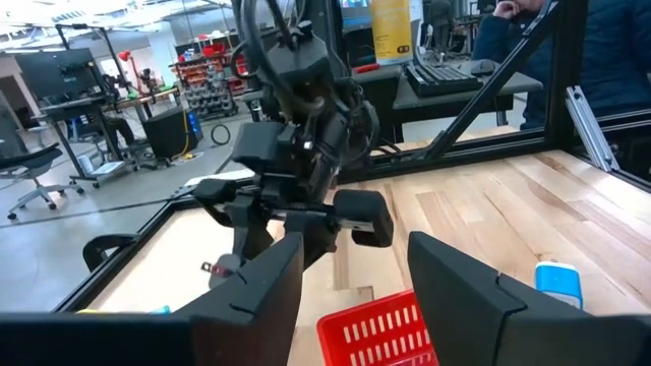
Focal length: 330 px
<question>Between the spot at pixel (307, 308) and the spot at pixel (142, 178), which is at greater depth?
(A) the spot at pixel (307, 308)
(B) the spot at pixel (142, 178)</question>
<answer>(B) the spot at pixel (142, 178)</answer>
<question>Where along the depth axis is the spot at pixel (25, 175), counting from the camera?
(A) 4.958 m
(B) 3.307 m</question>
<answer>(B) 3.307 m</answer>
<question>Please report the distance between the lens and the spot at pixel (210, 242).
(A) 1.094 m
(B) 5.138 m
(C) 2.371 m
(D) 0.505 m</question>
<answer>(D) 0.505 m</answer>
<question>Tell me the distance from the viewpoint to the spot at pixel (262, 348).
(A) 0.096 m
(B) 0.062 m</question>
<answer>(B) 0.062 m</answer>
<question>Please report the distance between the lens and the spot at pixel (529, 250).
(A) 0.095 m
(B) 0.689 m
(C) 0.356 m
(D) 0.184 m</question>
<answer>(C) 0.356 m</answer>
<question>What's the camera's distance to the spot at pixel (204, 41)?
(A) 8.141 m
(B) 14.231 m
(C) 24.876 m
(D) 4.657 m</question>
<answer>(D) 4.657 m</answer>
